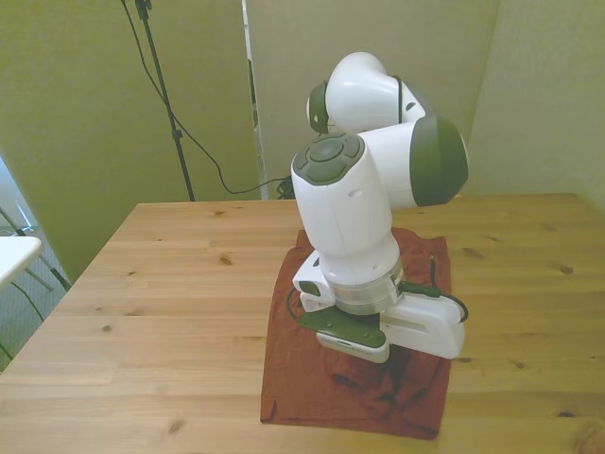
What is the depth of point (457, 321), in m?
0.39
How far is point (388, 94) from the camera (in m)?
0.53
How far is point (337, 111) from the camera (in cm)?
59.0
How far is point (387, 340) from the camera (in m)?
0.45
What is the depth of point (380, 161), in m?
0.40
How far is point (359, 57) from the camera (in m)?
0.64
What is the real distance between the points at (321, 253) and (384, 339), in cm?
15.2
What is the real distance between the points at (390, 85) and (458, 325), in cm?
33.9
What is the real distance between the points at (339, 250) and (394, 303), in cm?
10.1
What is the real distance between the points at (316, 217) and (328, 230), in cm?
1.7
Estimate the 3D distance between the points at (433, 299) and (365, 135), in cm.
19.2
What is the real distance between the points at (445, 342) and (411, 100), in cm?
30.2
